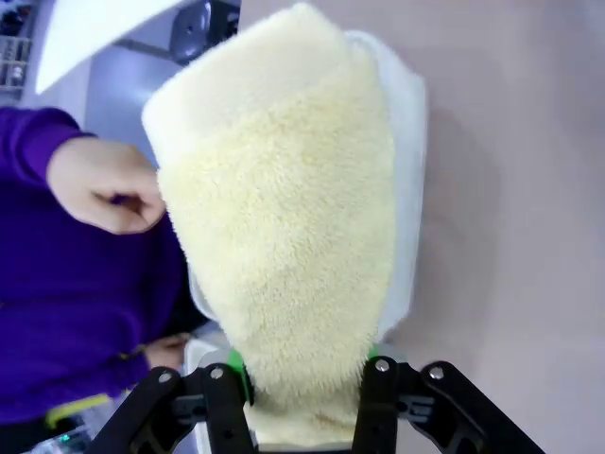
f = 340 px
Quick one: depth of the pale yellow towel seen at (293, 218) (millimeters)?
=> 92
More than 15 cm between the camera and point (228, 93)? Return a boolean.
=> False
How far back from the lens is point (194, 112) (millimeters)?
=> 84
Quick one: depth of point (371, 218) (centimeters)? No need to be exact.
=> 10
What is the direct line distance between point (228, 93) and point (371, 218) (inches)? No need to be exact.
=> 2
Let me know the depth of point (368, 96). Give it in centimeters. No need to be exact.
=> 9
